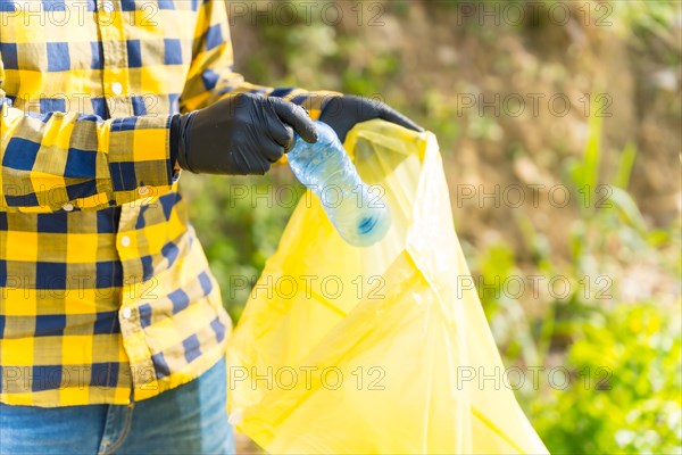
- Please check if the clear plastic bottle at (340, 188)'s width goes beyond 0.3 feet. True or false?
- False
